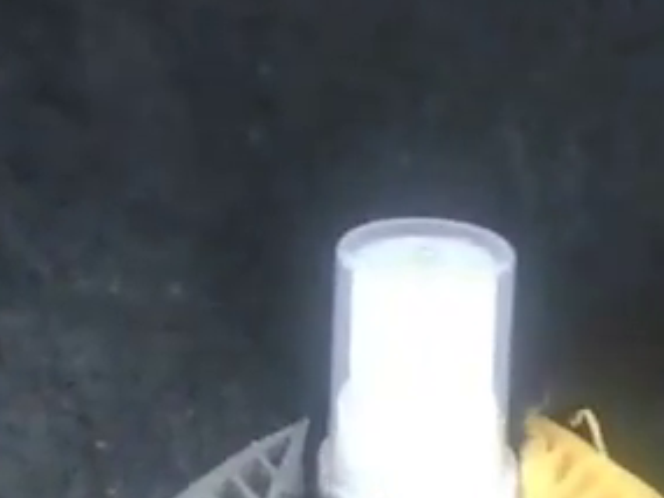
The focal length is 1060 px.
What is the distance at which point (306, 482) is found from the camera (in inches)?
4.75

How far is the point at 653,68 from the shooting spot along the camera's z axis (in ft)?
0.36

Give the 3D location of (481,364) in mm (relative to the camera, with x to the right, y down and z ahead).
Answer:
(15, 12, 106)

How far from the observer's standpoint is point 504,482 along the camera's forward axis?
112mm

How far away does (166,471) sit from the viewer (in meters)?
0.14

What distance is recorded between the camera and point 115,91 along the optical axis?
0.12m

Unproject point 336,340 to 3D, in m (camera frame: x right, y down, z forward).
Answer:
(0.000, 0.010, 0.113)

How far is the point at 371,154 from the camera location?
0.12 m

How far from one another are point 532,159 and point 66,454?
7.0 centimetres

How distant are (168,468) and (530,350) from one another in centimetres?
4.8

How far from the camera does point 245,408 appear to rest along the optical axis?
0.430 ft

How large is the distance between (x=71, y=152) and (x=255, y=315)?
0.03m

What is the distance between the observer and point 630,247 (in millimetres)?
117

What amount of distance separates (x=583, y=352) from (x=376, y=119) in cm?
3.7

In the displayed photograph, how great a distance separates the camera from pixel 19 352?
132mm

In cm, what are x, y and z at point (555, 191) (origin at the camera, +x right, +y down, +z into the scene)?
(2.5, -0.6, 11.5)
